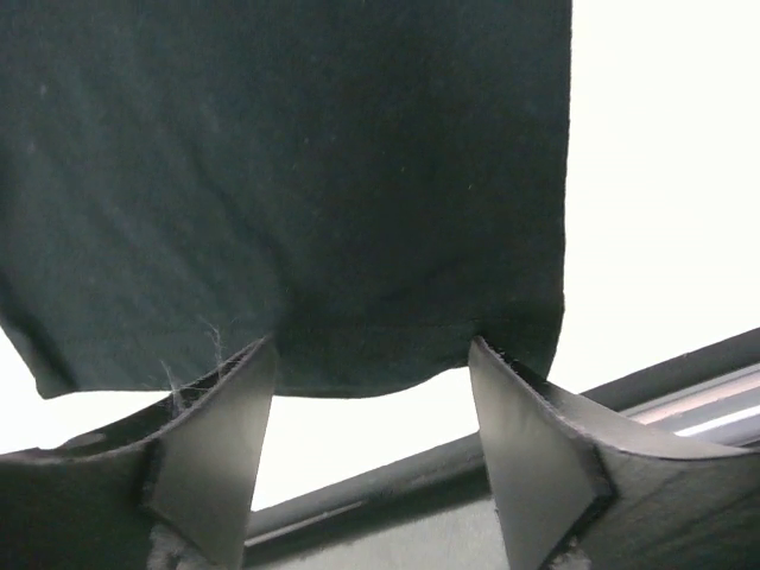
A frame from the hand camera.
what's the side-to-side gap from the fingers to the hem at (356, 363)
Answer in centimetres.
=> Left 0.5 cm
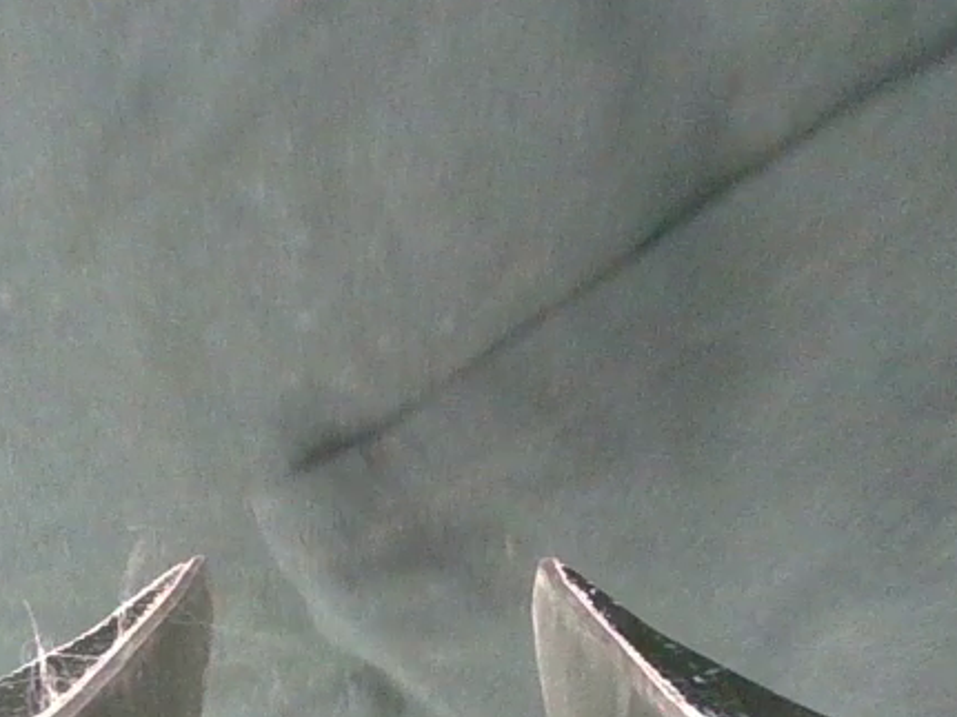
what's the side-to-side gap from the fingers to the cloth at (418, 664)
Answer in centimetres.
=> Right 1.1 cm
